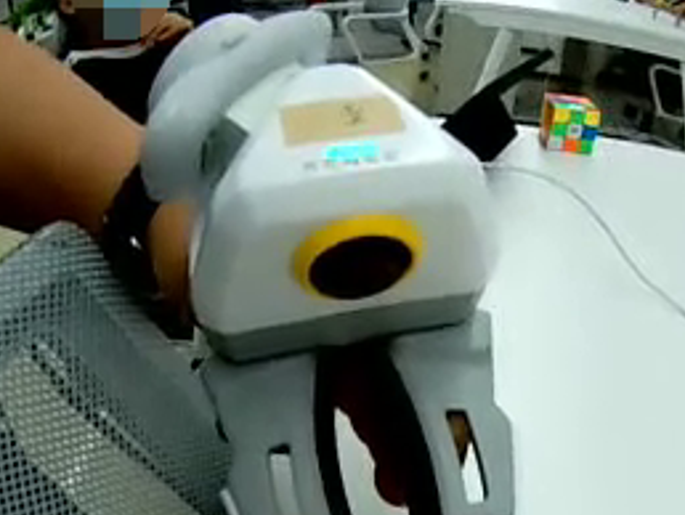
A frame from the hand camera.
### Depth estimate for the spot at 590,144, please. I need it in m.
0.601m.

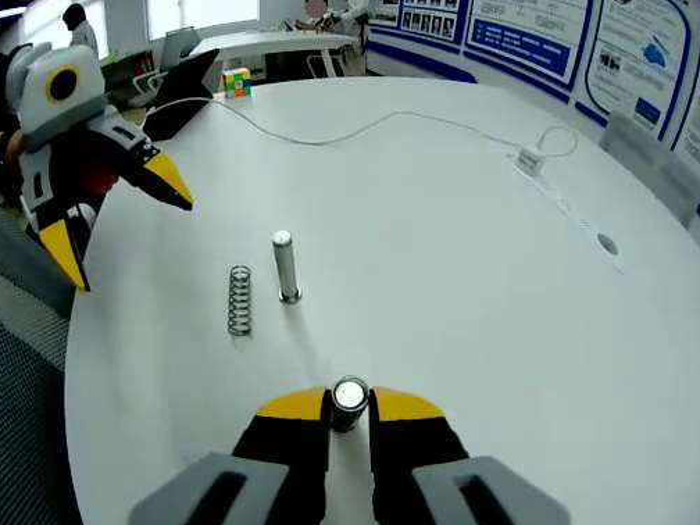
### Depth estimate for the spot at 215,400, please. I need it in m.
0.150m.

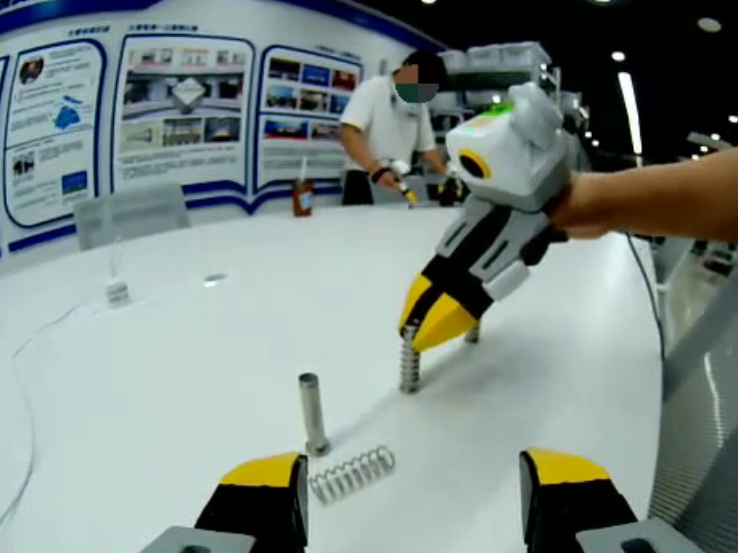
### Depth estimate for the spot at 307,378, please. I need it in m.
0.186m.

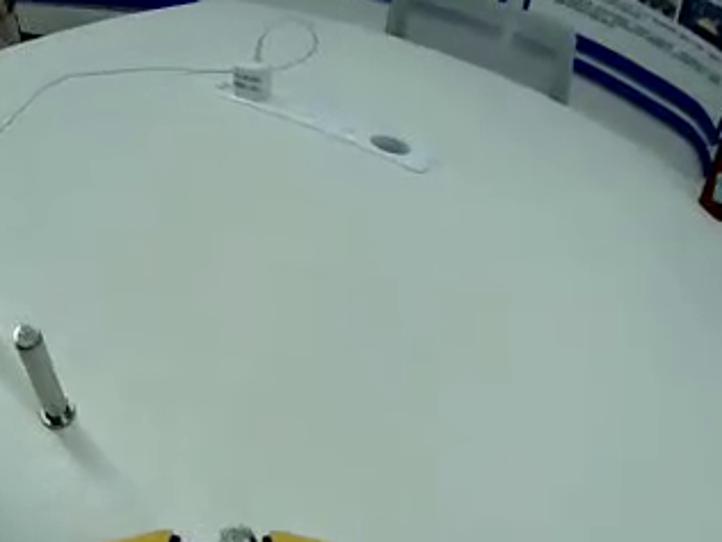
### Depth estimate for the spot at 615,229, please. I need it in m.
0.478m.

